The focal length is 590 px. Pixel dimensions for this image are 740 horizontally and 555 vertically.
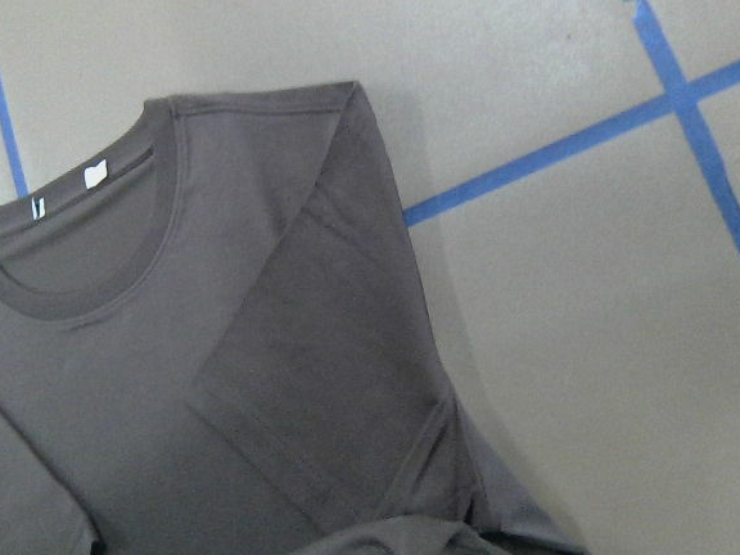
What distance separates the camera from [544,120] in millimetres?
302

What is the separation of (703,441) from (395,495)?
0.488 ft

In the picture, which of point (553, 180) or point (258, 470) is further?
point (258, 470)

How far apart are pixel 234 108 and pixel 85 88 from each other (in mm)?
125

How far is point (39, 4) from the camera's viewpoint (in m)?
0.42

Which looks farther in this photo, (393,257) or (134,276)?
(134,276)

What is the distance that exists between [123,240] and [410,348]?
0.667 feet

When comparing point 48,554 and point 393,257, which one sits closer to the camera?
point 393,257

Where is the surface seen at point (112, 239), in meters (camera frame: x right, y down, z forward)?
(-0.169, -0.025, 0.386)

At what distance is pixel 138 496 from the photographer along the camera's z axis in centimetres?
36.5

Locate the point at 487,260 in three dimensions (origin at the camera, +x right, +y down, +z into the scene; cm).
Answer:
(6.0, -0.9, 30.7)

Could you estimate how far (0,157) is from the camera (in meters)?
0.43

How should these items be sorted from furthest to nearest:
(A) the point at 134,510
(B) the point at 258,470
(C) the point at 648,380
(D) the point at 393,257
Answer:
(A) the point at 134,510, (B) the point at 258,470, (D) the point at 393,257, (C) the point at 648,380

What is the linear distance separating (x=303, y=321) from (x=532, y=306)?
0.409ft

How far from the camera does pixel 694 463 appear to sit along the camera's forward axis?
0.27m

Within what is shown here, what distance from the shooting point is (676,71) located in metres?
0.28

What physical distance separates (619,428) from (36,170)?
40.4cm

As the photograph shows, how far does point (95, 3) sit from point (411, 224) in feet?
0.92

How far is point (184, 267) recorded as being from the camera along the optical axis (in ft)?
1.20

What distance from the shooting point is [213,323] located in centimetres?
35.5

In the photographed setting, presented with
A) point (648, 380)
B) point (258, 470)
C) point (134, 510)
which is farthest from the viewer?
point (134, 510)

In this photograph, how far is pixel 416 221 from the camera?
0.32 m

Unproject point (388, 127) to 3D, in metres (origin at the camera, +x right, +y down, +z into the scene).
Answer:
(0.010, -0.083, 0.330)
